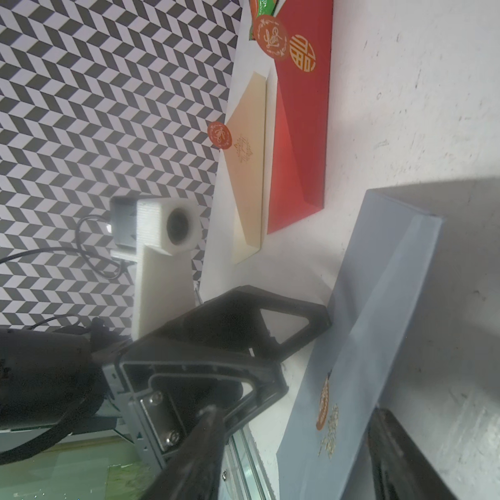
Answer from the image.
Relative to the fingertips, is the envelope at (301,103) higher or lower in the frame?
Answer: The envelope at (301,103) is higher in the frame.
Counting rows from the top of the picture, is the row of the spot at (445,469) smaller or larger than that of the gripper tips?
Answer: The row number is larger for the spot at (445,469).
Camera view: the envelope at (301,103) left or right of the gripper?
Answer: Easy: right.
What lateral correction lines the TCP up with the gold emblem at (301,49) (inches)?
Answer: Close to 0.5 inches to the right.
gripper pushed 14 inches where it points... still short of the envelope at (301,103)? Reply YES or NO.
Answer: NO
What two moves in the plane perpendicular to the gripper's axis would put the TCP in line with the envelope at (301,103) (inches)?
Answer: Move 0.5 inches to the right and 3.7 inches up.
